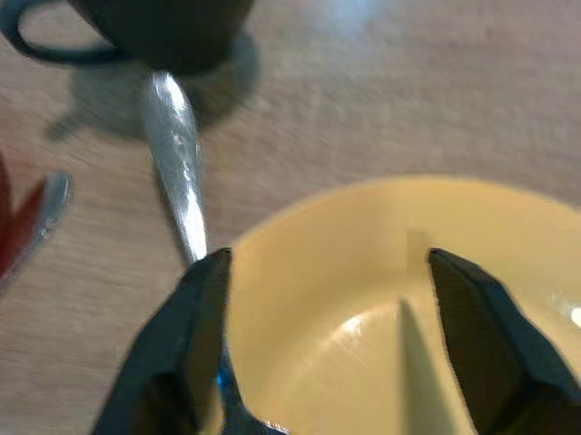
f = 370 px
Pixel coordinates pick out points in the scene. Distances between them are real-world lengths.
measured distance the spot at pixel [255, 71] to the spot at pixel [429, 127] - 3.6 inches.
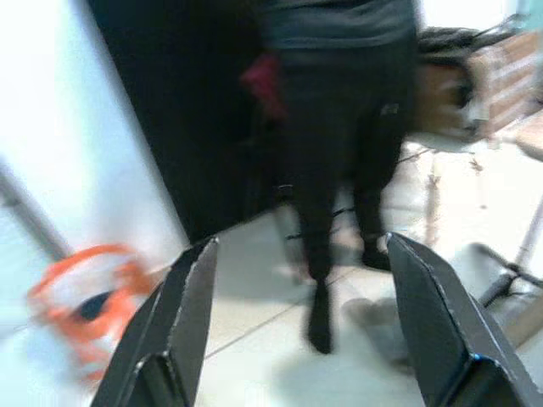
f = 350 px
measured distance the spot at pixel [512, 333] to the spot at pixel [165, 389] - 27.7 inches.
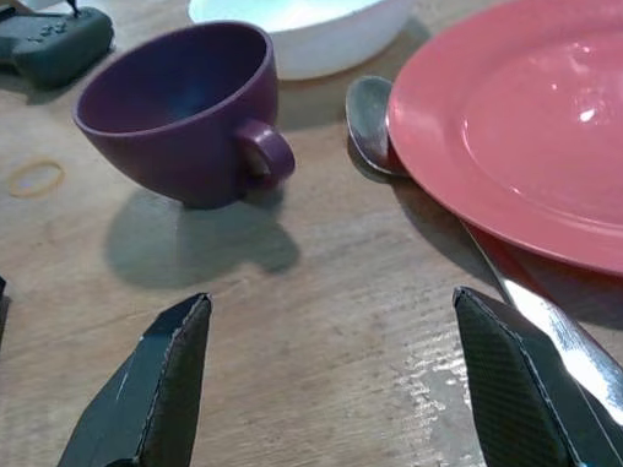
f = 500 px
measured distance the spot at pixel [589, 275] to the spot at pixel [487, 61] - 5.7 inches.
